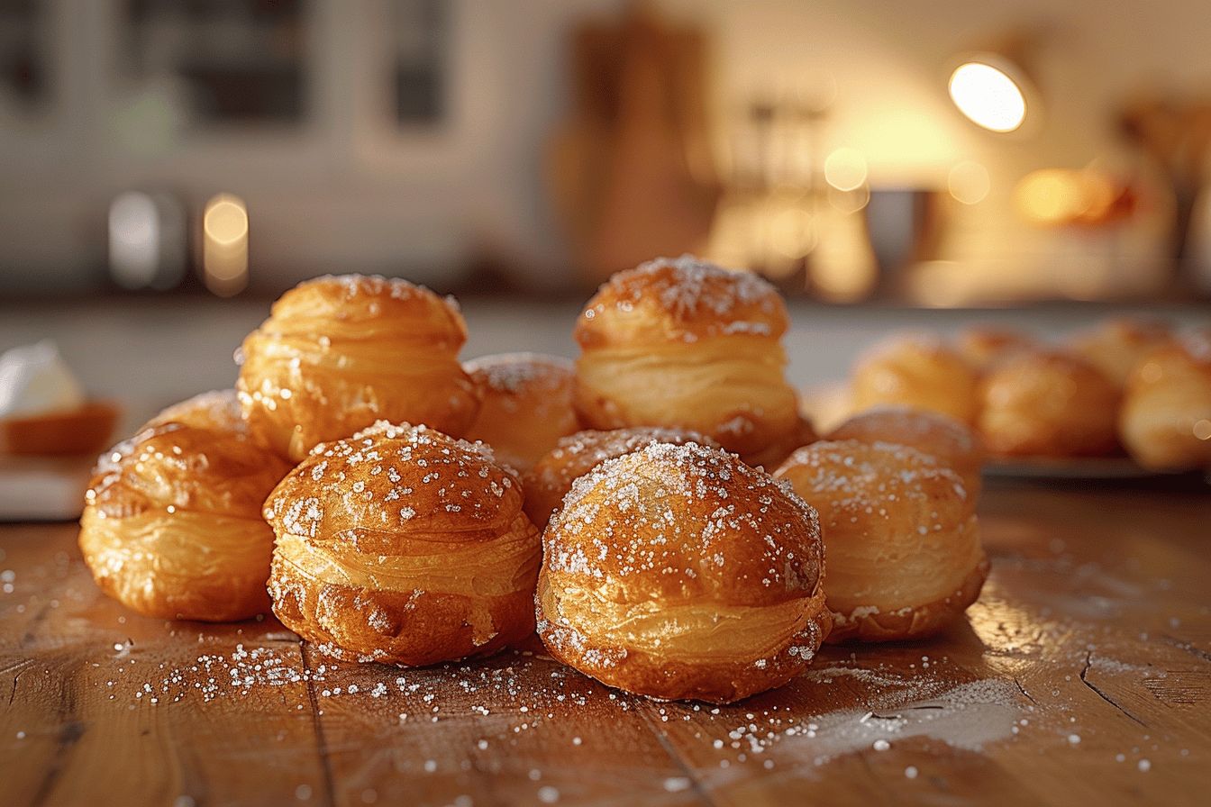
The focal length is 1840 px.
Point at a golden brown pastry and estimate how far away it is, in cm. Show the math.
Position in the image: (683, 576)
Opposite edges: (545, 557), (824, 598)
Apparent span = sqrt((824 - 545)**2 + (598 - 557)**2) = 282 px
Actual span ~ 6.3 cm
Depth = focal length * actual span / apparent span = 1840 * 6.3 / 282 = 41.1 cm
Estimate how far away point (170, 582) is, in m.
0.46
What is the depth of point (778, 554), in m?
0.41
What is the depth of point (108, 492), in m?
0.47
